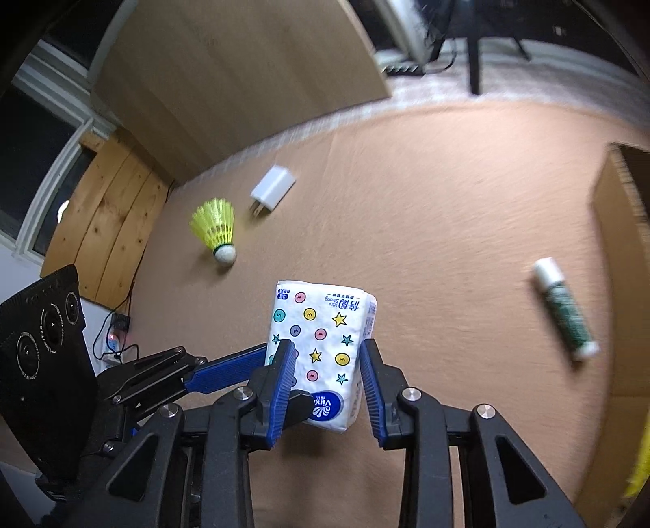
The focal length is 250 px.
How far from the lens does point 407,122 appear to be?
0.753 feet

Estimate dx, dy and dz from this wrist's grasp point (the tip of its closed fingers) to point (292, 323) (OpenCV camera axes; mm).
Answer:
(-19, -15, 1)

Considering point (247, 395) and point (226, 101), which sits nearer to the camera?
point (247, 395)

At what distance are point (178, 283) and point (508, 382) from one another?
1.404ft

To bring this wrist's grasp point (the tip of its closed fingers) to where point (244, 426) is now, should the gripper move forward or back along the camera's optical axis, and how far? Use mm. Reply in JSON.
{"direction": "back", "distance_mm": 63}

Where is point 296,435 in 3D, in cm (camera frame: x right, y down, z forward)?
(-2.4, 12.4, 17.5)

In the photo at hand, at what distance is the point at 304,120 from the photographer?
0.333m

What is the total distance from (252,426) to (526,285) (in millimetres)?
174

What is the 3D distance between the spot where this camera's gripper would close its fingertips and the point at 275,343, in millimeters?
29

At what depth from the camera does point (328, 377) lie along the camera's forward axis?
11.6 cm

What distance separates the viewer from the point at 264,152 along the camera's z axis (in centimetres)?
36.3

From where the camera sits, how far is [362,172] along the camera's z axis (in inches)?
9.22

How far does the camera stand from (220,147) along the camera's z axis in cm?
41.6

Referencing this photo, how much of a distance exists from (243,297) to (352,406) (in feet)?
0.601

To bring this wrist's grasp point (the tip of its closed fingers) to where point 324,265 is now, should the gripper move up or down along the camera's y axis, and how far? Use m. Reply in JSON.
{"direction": "up", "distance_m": 0.051}

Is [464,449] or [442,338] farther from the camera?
[442,338]

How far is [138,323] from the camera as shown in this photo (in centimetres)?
41.4

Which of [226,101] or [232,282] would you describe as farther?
[226,101]

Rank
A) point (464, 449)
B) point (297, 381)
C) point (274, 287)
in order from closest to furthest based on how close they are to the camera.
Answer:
point (464, 449)
point (297, 381)
point (274, 287)

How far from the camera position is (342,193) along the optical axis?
238 mm

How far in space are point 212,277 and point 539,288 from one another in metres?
0.345

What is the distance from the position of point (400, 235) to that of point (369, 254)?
30mm

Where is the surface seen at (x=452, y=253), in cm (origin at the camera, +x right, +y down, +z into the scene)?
(9.1, -2.1, 16.4)

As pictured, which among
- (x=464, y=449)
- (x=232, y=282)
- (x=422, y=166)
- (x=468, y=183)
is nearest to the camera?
(x=464, y=449)

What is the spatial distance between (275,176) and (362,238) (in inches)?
5.54

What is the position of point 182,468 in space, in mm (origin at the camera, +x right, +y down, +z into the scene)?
(-44, 57, 51)

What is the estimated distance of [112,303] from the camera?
18.32 inches
